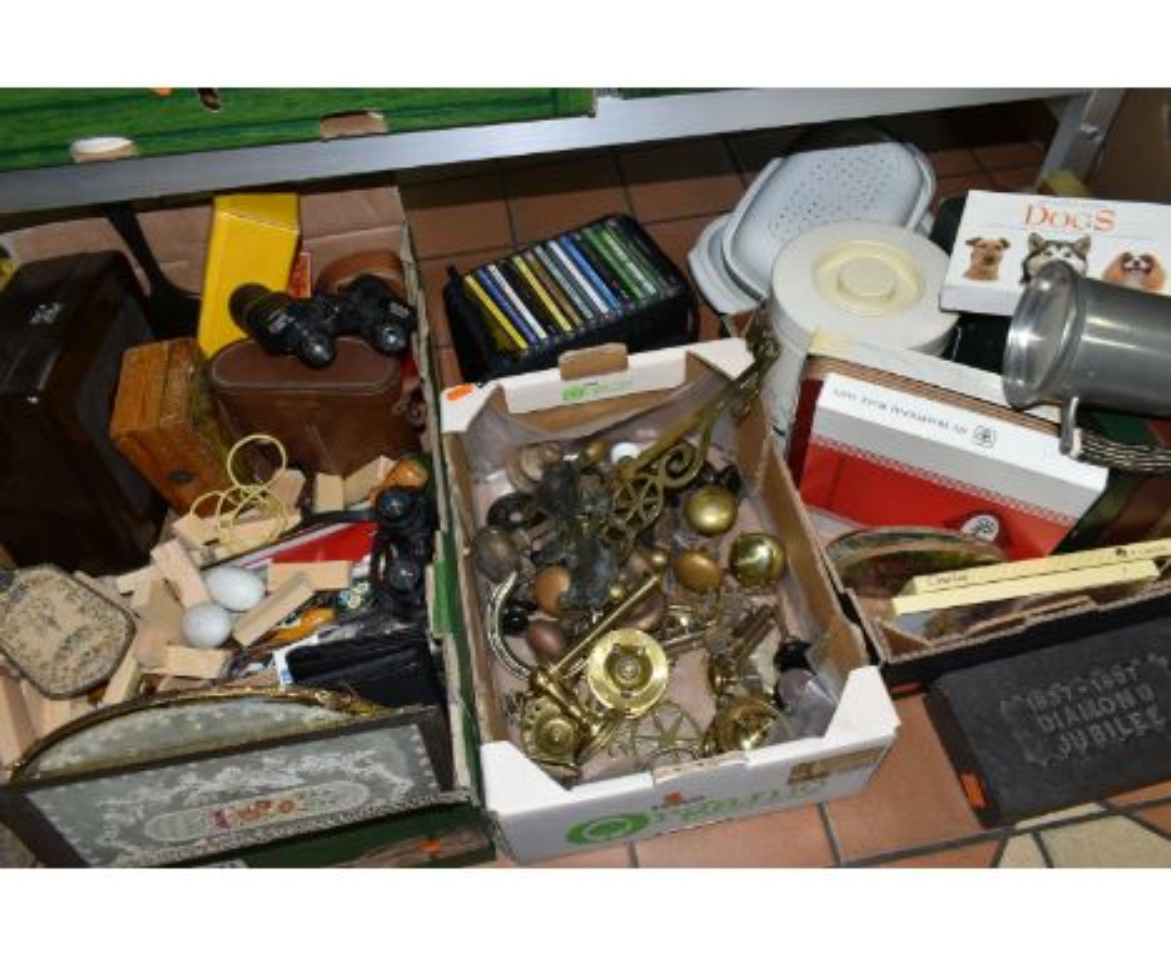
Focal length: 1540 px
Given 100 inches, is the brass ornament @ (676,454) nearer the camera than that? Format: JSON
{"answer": true}
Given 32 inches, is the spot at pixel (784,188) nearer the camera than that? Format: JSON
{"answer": false}
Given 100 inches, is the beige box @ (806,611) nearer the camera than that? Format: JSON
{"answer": true}
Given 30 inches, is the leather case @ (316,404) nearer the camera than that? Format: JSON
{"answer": false}
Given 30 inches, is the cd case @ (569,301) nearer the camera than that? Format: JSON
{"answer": false}
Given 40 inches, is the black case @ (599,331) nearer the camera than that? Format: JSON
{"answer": false}
